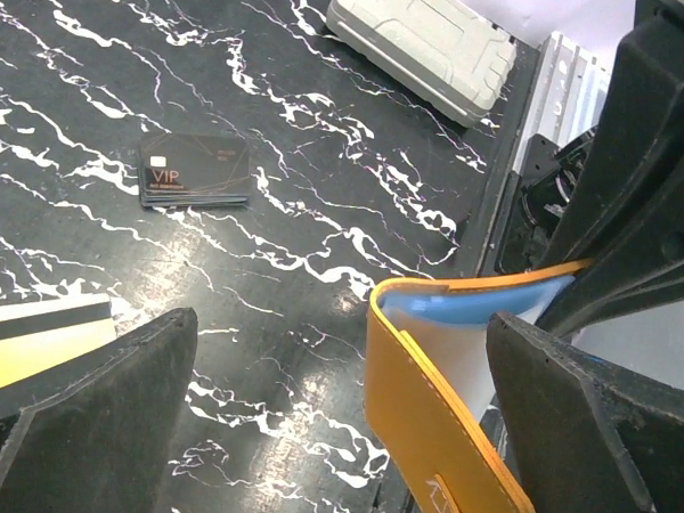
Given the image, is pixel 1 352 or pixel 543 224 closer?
pixel 1 352

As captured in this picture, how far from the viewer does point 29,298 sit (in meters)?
0.349

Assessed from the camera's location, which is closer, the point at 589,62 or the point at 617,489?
the point at 617,489

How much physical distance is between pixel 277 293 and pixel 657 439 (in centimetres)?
36.1

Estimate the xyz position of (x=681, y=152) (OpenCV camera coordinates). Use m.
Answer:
(0.094, -0.029, 0.134)

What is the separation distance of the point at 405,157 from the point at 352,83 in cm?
9.7

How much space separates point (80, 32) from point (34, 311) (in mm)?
255

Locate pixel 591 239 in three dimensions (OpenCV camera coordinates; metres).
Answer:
(0.081, -0.005, 0.159)

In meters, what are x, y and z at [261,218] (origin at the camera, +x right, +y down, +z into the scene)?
(-0.070, -0.033, 0.433)

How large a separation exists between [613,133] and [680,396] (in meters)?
0.083

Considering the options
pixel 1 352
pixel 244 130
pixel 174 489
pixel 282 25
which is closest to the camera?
pixel 1 352

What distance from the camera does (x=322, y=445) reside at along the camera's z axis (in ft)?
1.264

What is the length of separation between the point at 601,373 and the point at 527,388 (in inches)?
1.02

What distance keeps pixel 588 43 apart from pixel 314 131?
0.447 m

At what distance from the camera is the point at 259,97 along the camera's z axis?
0.474 m

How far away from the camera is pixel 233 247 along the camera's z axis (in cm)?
41.5

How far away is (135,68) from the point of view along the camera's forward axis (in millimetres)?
439

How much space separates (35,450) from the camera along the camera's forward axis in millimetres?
73

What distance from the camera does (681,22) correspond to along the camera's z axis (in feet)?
0.379

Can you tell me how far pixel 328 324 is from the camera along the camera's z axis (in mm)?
421

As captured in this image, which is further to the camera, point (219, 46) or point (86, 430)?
point (219, 46)

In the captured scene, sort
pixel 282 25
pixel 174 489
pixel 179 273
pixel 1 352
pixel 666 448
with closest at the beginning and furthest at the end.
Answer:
pixel 666 448 → pixel 1 352 → pixel 174 489 → pixel 179 273 → pixel 282 25

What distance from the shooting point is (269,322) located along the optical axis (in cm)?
40.4
